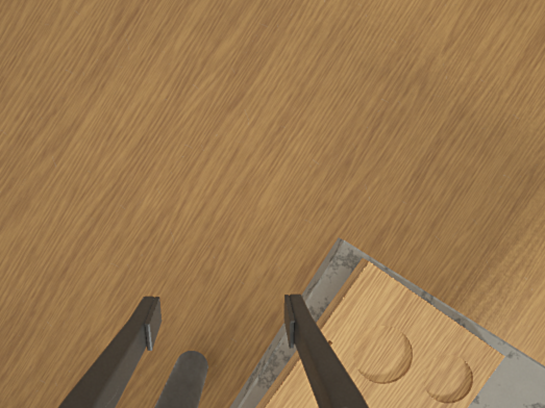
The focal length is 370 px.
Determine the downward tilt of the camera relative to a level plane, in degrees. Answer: 87
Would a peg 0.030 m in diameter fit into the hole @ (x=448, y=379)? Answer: yes
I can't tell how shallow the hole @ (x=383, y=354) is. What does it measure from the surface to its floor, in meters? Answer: 0.003
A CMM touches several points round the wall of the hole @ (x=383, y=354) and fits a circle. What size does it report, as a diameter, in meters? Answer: 0.053
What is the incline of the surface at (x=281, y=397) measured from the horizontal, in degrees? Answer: 1
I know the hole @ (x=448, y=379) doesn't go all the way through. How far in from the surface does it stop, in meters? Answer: 0.003
